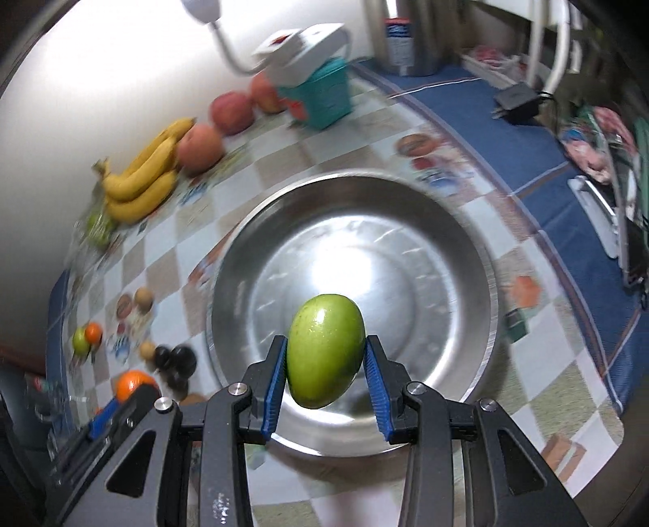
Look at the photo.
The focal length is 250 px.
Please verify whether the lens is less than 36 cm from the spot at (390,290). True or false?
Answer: True.
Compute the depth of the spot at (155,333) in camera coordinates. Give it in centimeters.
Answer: About 24.6 cm.
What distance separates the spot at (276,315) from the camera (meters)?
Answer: About 0.214 m.
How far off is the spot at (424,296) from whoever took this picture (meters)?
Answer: About 0.188 m.
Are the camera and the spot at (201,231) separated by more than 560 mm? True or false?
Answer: False.
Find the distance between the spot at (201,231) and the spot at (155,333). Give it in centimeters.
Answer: About 13.8 cm.
